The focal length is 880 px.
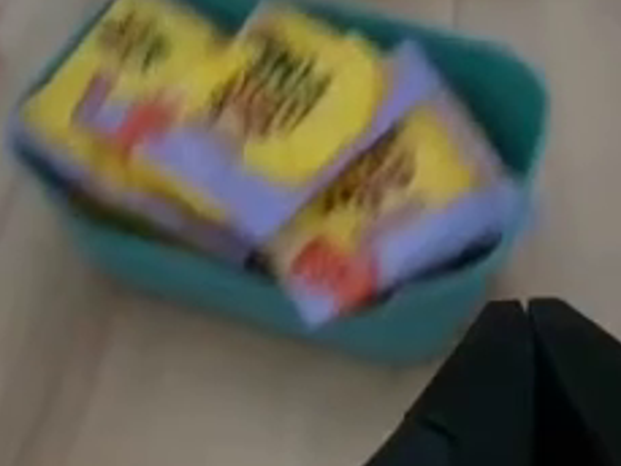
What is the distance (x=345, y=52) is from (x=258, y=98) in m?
0.034

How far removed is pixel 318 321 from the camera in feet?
0.796

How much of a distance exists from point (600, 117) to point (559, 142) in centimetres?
2.4

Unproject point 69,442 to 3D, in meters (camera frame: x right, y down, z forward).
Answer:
(-0.069, 0.061, 0.273)

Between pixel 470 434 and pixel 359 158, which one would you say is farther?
pixel 359 158

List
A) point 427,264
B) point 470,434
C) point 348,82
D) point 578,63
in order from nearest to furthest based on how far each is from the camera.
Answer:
point 470,434 < point 427,264 < point 348,82 < point 578,63

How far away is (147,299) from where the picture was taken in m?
0.303

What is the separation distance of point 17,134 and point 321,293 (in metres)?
0.102

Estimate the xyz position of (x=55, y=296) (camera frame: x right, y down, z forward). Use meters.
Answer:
(-0.082, 0.021, 0.305)

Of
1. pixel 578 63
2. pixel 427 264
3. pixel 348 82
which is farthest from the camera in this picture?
pixel 578 63

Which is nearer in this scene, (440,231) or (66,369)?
(440,231)

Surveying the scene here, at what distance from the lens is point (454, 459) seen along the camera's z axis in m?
0.067

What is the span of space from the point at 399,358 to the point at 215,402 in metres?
0.058

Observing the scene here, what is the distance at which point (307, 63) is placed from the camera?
0.936ft

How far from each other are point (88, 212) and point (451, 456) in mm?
222

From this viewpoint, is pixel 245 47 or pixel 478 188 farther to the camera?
pixel 245 47

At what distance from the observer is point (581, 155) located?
0.335 m

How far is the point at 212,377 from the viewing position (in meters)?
0.284

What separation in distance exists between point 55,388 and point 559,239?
0.575 ft

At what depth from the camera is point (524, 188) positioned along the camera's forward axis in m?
0.268

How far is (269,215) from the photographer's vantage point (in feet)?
0.819

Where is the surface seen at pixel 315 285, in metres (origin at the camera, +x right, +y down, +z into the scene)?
(0.002, 0.014, 0.247)

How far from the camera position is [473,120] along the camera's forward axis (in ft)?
0.959
